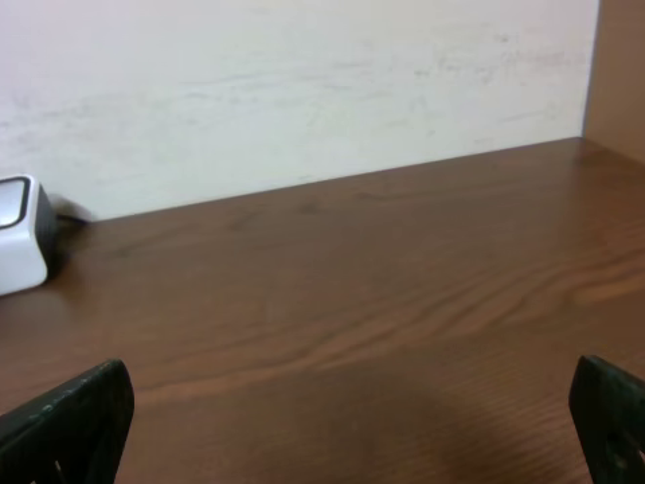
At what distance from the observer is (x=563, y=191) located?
20.32 inches

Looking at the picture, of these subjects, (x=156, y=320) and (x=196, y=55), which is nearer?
(x=156, y=320)

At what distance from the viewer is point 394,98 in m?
0.586

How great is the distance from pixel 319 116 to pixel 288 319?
311 millimetres

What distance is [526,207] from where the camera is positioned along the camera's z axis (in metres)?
0.490

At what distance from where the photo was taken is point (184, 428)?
0.946 feet

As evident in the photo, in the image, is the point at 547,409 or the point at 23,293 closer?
the point at 547,409

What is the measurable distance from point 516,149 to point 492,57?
0.145 meters

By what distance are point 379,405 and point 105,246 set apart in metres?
0.391

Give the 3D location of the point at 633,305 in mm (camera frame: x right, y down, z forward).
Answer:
(248, 51, 332)

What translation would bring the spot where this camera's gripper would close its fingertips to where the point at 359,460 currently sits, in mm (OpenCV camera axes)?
(17, 93, 158)

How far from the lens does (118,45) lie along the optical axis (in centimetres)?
49.9

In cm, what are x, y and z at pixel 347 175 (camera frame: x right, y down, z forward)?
(3.7, -9.5, 62.6)

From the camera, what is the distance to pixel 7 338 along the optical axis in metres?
0.398

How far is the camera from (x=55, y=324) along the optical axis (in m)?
0.406

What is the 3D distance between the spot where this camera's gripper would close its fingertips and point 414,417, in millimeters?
200

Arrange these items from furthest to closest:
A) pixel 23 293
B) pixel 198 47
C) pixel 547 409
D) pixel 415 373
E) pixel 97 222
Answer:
pixel 97 222
pixel 198 47
pixel 23 293
pixel 415 373
pixel 547 409

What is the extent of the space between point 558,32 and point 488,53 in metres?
0.107

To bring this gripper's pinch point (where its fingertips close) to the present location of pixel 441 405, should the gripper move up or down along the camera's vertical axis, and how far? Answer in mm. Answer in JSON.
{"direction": "down", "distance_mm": 71}

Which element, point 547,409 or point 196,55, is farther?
point 196,55

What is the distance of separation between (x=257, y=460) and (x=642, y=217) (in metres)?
0.451

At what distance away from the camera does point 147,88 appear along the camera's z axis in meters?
0.525

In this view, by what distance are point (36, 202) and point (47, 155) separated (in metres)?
0.095

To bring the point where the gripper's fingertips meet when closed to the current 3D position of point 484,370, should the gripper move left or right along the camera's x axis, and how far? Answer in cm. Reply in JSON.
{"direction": "right", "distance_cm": 10.8}

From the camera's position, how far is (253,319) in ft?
1.238

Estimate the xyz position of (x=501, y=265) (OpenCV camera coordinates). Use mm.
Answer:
(168, 22, 399)

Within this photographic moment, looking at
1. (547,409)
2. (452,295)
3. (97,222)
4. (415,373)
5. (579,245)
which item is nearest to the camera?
(547,409)
